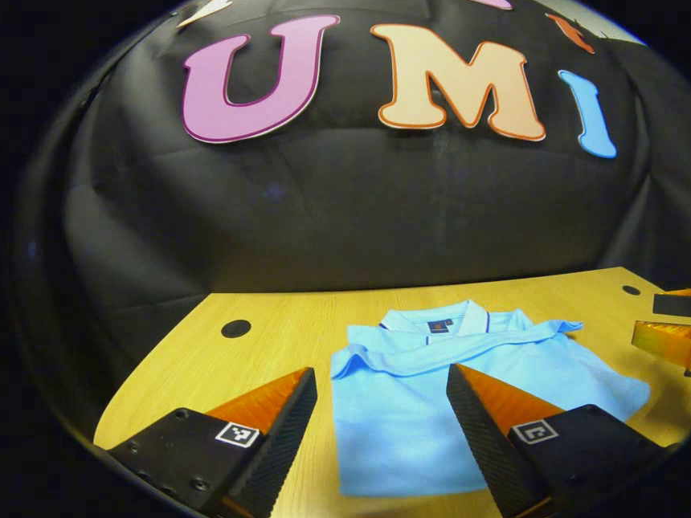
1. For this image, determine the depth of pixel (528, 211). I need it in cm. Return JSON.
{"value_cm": 40.4}
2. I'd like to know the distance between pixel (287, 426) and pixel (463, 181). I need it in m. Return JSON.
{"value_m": 0.451}
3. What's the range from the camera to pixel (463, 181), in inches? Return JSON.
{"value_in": 15.6}
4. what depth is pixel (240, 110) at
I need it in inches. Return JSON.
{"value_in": 14.1}
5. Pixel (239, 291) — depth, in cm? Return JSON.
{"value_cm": 50.7}
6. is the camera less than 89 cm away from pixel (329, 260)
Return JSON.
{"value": true}
